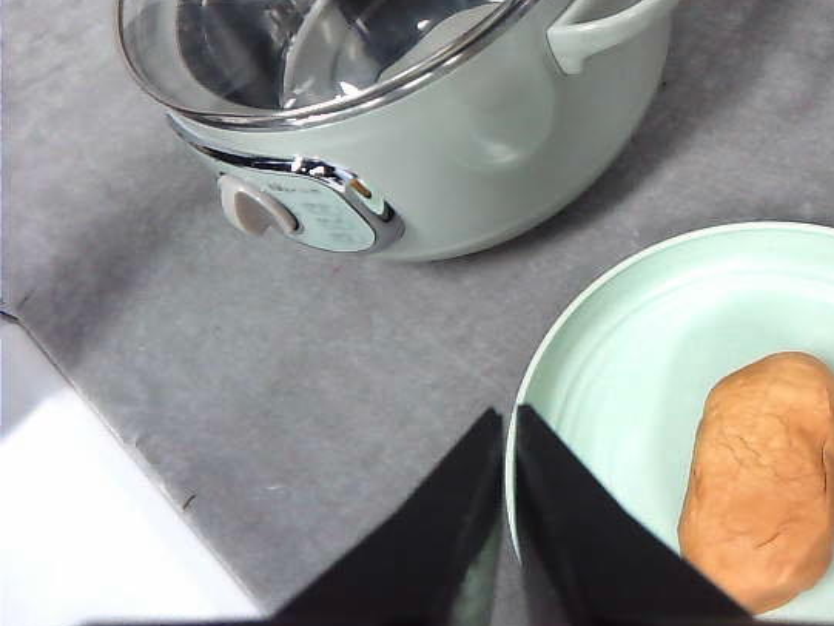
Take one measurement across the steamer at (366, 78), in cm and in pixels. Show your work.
True span ≈ 23.1 cm
Edges: (133, 78), (659, 78)
Span in the image = 659 − 133 = 526 px
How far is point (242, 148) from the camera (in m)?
0.282
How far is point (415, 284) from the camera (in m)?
0.376
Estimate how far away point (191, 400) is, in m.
0.391
